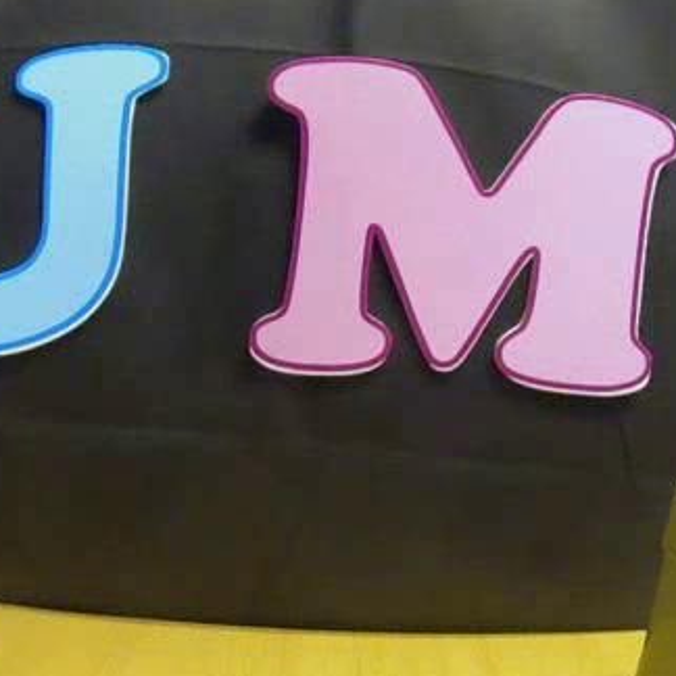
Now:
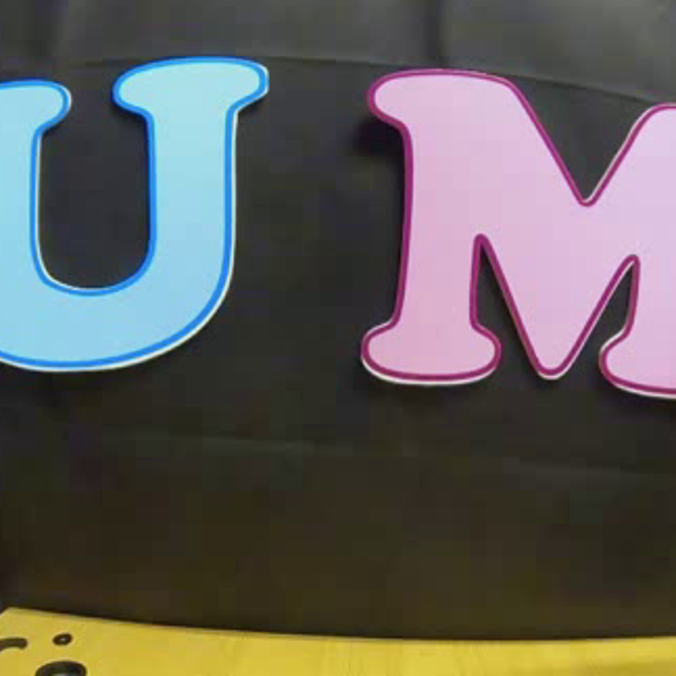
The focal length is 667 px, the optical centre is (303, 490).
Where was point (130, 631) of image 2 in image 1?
[28, 617]
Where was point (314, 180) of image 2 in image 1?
[211, 168]
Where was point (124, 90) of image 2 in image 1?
[26, 77]
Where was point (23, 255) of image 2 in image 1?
out of view
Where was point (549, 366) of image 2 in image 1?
[442, 358]
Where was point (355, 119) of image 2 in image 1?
[255, 107]
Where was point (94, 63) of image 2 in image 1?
[1, 50]
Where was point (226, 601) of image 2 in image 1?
[119, 589]
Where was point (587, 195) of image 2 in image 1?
[488, 185]
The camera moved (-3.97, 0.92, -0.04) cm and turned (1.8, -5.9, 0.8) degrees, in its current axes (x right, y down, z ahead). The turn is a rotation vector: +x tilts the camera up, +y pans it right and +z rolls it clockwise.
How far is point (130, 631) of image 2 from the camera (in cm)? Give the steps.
Same point in image 1: (28, 617)
Lens distortion: too large to triangulate
Depth ≈ 70.5 cm
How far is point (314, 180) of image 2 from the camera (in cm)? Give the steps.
Same point in image 1: (211, 168)
Lens distortion: too large to triangulate
Depth ≈ 50.5 cm
